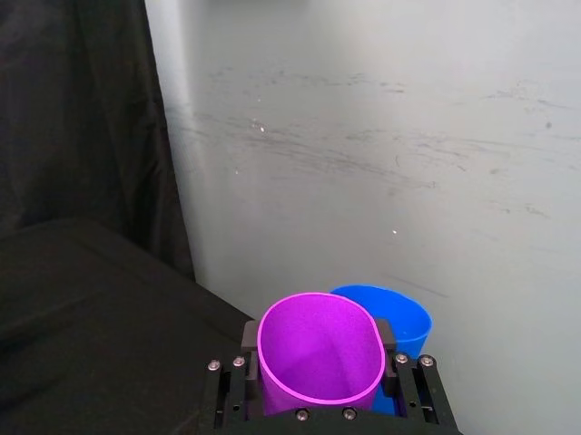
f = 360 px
**Question:** Give me the direct distance from the surface at [157, 298] to the surface at [249, 151]. (Unit: inches) No need to be exact. Spell it out.
**Answer:** Sixteen inches.

**Question:** Depth check: is the surface at [66, 242] in front of the surface at [545, 394] from the camera's point of view?
**Answer:** No.

**Question:** The surface at [157, 298] nearer to the lens than the surface at [231, 23]?
**Answer:** Yes.

**Question:** What distance separates the surface at [534, 209] from the camera, in inches? No need to be exact. Spell it out.
**Answer:** Nineteen inches.

**Question:** Can you tell me which is farther away, the surface at [301, 401] or the surface at [249, 151]?
**Answer:** The surface at [249, 151].

